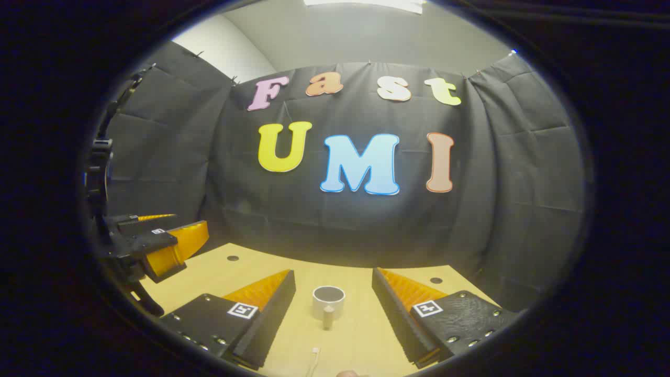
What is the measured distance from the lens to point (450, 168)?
0.646 meters

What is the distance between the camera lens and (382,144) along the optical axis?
0.708 m

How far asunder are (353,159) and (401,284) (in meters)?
0.675

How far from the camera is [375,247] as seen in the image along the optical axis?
0.695 meters

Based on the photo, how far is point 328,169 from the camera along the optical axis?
2.459ft

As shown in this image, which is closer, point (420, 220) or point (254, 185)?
point (420, 220)

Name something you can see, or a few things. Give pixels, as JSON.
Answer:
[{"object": "cup", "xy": [328, 301]}]

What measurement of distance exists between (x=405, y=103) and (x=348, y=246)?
2.804ft

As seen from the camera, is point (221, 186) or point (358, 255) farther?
point (221, 186)

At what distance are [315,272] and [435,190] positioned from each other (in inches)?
25.28

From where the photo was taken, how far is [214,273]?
1.299 feet

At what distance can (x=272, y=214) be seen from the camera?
30.85 inches

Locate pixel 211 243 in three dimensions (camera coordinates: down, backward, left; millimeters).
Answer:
(344, -756, 750)

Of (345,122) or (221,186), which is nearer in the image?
(345,122)

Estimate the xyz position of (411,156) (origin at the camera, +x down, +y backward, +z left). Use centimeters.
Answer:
(-18.9, -68.5, -33.9)

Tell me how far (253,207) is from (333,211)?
42.7 cm

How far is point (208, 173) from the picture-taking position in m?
0.866

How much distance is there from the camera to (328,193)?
744 mm
